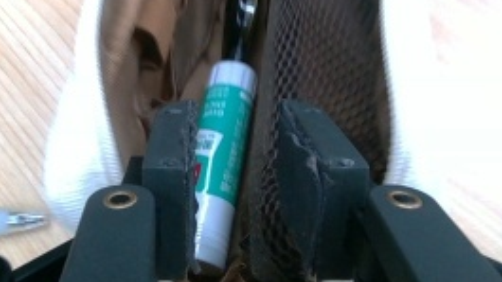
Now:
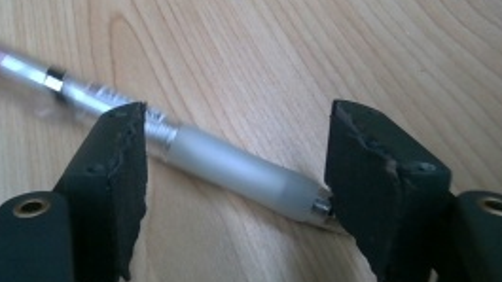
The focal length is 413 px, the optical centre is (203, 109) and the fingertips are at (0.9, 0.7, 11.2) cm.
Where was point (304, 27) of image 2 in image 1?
[6, 111]
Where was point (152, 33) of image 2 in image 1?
out of view
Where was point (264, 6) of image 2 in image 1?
out of view
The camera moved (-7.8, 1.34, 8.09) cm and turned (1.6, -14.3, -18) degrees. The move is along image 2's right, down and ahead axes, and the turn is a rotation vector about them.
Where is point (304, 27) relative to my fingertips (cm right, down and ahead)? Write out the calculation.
In image 1: (6, 111)
Lens distortion: small
Corrected for the turn = (6, 111) rotated by (-1.6, 14.3, 18) degrees = (126, 81)
Shift in x = 126 - 304 = -178 px
Pixels from centre = 126 - 203 = -77 px
Depth = (focal length * move right - pixels from centre * move ahead) / shift = (413 * (-7.8) - (-77) * 8.09) / (-178) = (-3221.4 - (-622.93)) / (-178) = -2598.47 / (-178) = 14.6 cm
Right of the camera = (x - centre x) * depth / focal length = (304 - 203) * 14.6 / 413 = 3.6 cm
Down from the camera = (y - centre y) * depth / focal length = (27 - 109) * 14.6 / 413 = -2.9 cm
Offset = (right, down, depth) - fingertips = (3.6, -2.9, 14.6) - (0.9, 0.7, 11.2) = (2.7, -3.6, 3.4) cm
Would closing now pinch that exact spot? no
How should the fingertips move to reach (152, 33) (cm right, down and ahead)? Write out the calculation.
In image 1: out of view, so can't triangulate
Estimated depth ~ 14.3 cm
Right of the camera = (x - centre x) * depth / focal length = (152 - 203) * 14.3 / 413 = -1.8 cm
Down from the camera = (y - centre y) * depth / focal length = (33 - 109) * 14.3 / 413 = -2.6 cm
Offset = (right, down, depth) - fingertips = (-1.8, -2.6, 14.3) - (0.9, 0.7, 11.2) = (-2.7, -3.3, 3.1) cm
Would closing now pinch that exact spot? no
